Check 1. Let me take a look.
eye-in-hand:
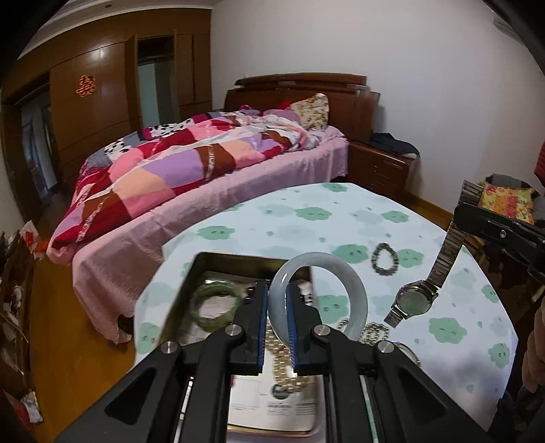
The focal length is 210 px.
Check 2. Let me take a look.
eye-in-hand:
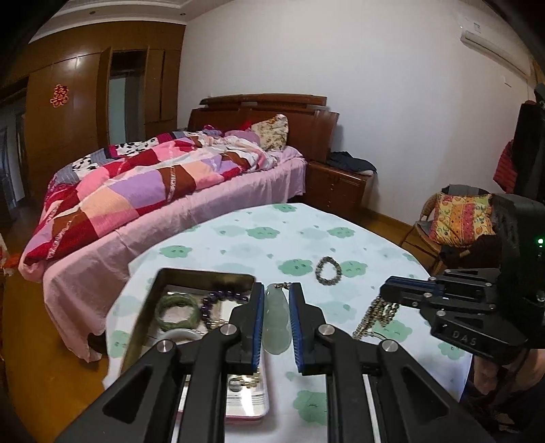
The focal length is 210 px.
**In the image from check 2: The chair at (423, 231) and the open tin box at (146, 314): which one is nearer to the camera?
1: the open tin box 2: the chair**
1

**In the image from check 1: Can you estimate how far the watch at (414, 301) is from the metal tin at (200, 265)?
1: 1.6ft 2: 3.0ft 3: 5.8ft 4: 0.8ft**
4

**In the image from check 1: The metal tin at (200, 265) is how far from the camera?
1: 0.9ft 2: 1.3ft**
1

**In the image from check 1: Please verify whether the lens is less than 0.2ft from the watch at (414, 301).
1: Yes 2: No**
2

